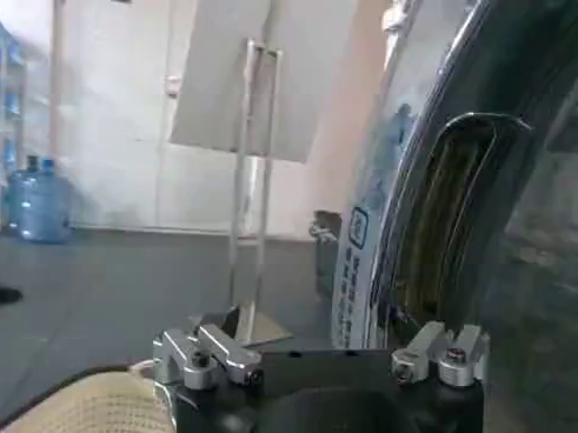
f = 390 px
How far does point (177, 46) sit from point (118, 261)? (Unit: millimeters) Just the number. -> 1737
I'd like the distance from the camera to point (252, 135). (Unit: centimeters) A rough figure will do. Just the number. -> 147
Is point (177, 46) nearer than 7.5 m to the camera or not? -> yes
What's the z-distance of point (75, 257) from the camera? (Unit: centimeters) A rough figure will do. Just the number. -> 235
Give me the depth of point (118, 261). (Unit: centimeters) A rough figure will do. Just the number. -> 233
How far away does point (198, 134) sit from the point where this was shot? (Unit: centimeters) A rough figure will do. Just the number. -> 137
